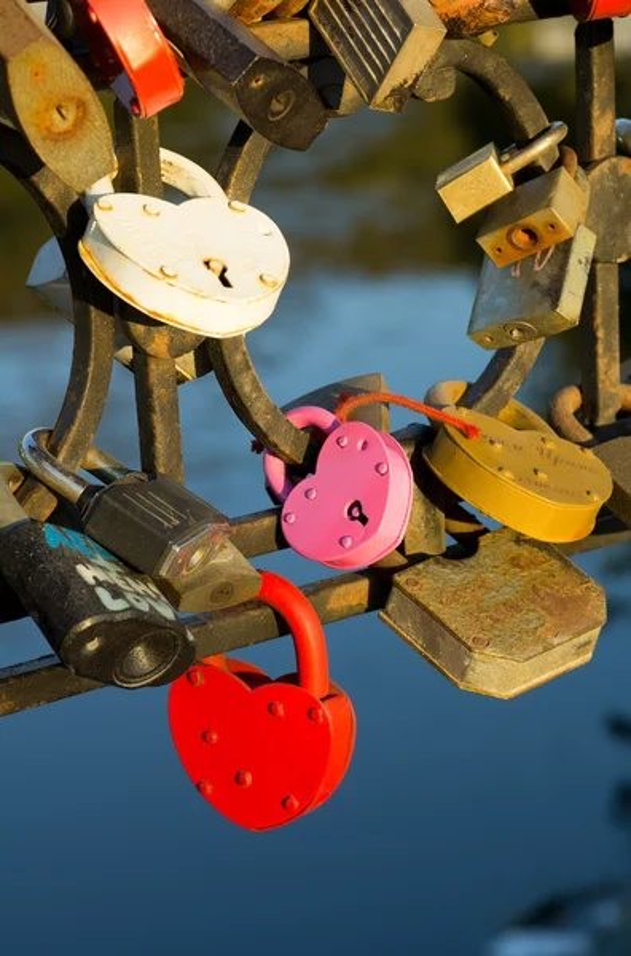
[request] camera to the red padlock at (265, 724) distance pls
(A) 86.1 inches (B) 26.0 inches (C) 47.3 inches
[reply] C
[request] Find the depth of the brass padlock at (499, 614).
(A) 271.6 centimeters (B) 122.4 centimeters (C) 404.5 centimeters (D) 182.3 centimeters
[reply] B
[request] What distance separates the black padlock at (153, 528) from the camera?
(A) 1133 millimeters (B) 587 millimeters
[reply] A
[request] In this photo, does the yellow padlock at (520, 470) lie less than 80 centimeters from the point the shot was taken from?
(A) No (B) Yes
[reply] A
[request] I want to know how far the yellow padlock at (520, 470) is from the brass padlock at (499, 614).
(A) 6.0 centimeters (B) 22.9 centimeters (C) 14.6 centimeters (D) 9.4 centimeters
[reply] A
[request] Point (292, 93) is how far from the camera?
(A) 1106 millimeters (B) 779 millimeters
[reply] A
